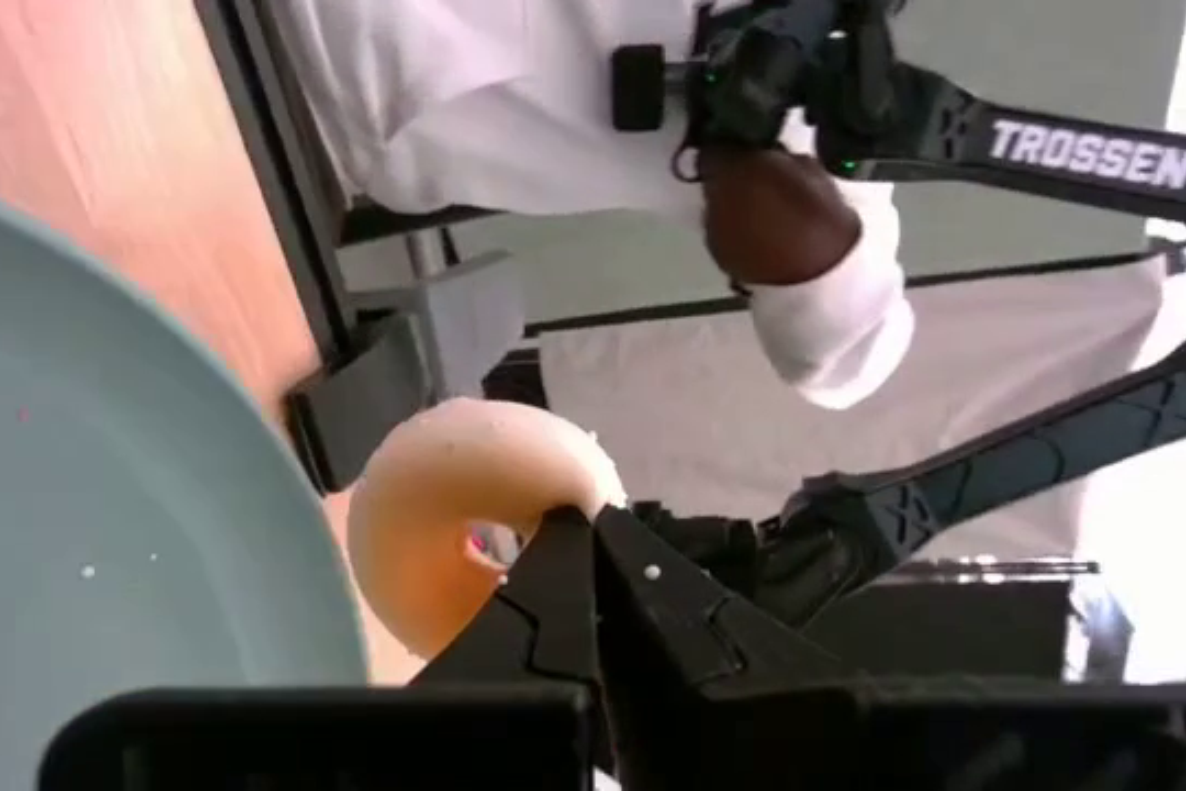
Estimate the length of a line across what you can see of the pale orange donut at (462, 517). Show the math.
Physical span ≈ 4.1 cm
Edge pixels: (359, 589), (560, 419)
Apparent span = sqrt((560 - 359)^2 + (589 - 419)^2) = 263 px
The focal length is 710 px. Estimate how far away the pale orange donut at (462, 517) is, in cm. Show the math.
Depth = focal length * physical span / apparent span = 710 * 4.1 / 263 = 11.1 cm
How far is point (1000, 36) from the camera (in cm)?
112.6
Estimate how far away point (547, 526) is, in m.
0.10
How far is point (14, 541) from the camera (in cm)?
9.9
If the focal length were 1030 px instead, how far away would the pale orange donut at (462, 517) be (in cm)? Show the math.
Depth = focal length * physical span / apparent span = 1030 * 4.1 / 263 = 16.1 cm
